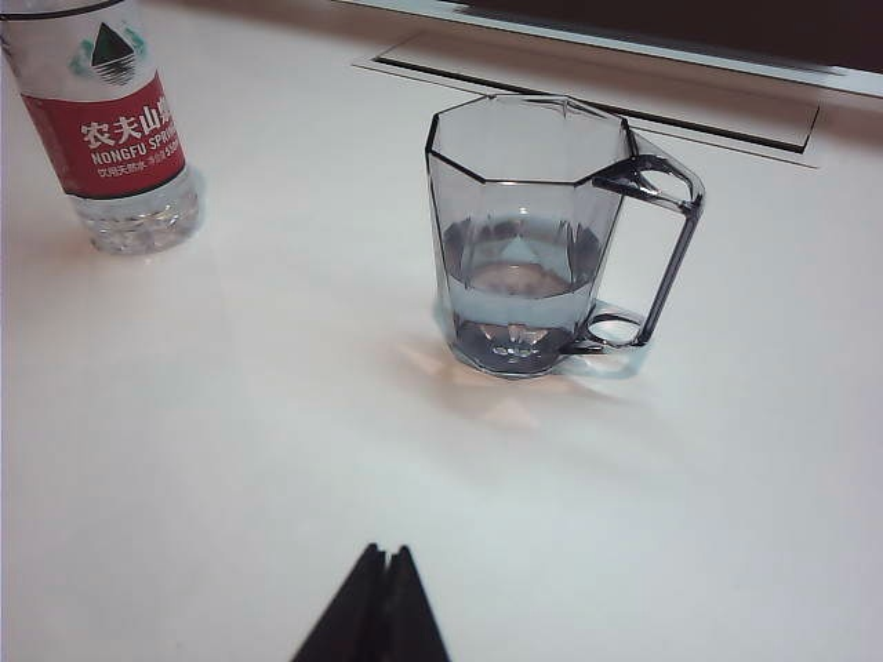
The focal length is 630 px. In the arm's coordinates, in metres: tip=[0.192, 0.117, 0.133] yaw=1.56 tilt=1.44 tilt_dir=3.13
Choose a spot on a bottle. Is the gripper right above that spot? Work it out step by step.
Bottle: pixel (77, 55)
Spot straight below the gripper: below the picture
Offset right in the picture ≈ -0.166 m
Offset up in the picture ≈ 0.244 m
Picture right, in the arm's axes = (cos(yaw), sin(yaw)) = (cos(1.56), sin(1.56)) = (0.011, 1.000)
Picture up, in the arm's axes = (-sin(yaw), cos(yaw)) = (-1.000, 0.011)
Move = offset right × picture right + offset up × picture up = -0.166 × (0.011, 1.000) + 0.244 × (-1.000, 0.011) = (-0.246, -0.163) m
New position = tip + move = (0.192, 0.117) + (-0.246, -0.163) = (-0.054, -0.046) m
Distance to move = √((-0.246)² + (-0.163)²) = 0.295 m
Lined up (within 0.02 m)? 0.295 ≥ 0.02, so no
